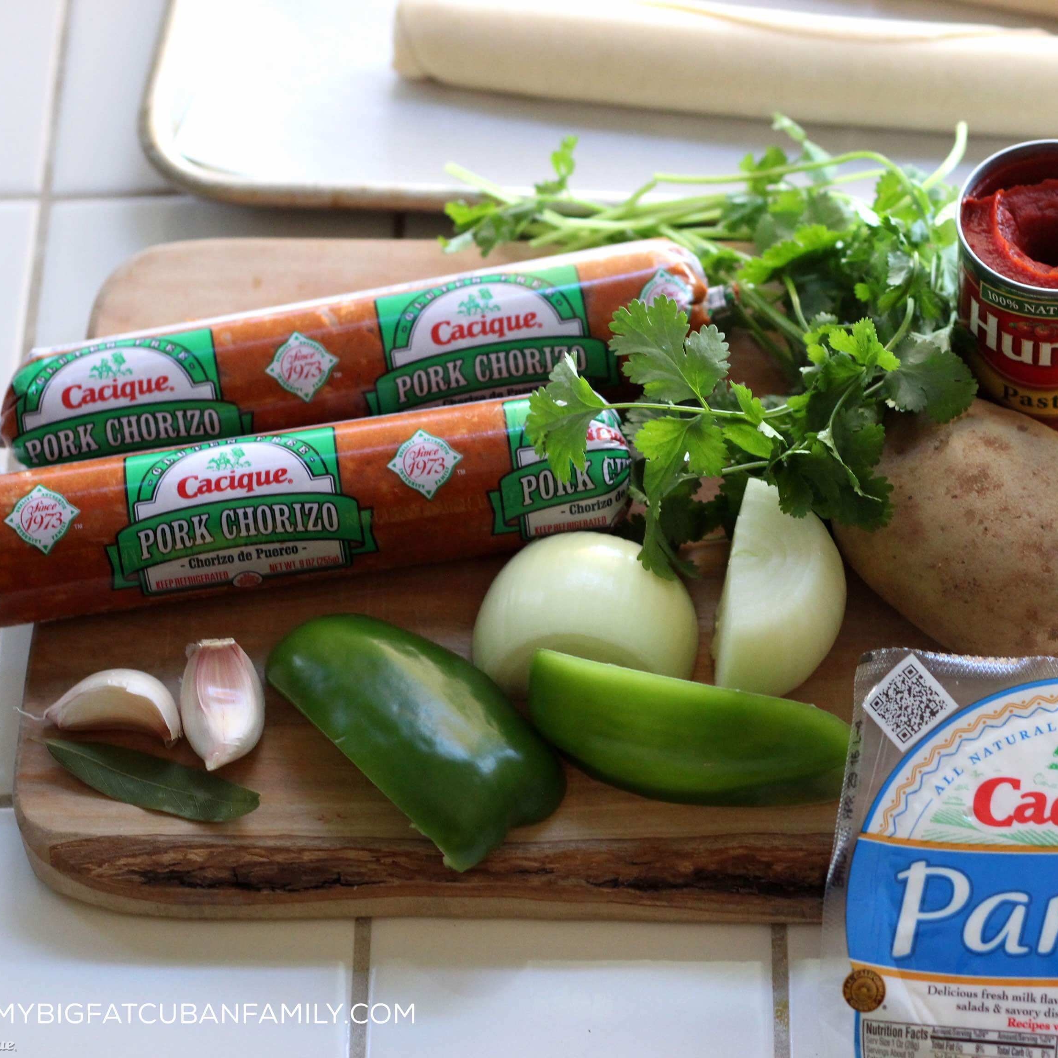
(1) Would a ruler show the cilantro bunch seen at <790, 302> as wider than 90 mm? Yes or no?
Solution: Yes
